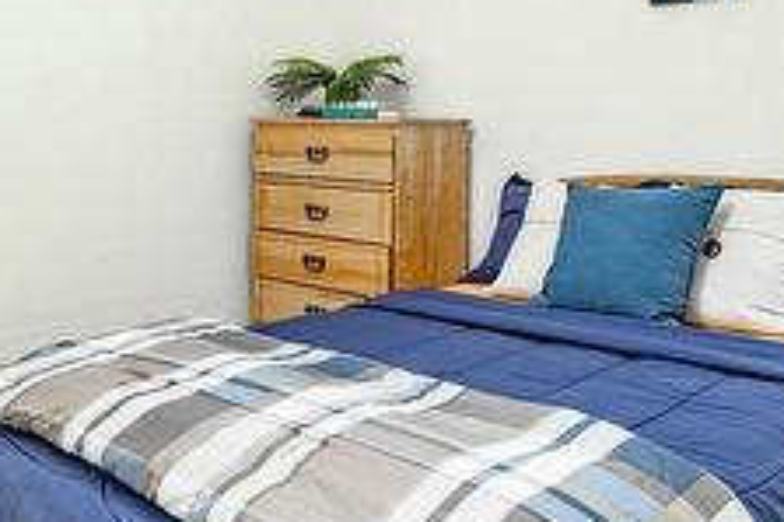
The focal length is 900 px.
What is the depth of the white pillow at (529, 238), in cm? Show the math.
Edges: (560, 181), (513, 296)
Actual size ≈ 36.6 cm
Size in the image = √((560 - 513)² + (296 - 181)²) = 124 px
Depth = focal length · actual size / size in the image = 900 · 36.6 / 124 = 265.6 cm
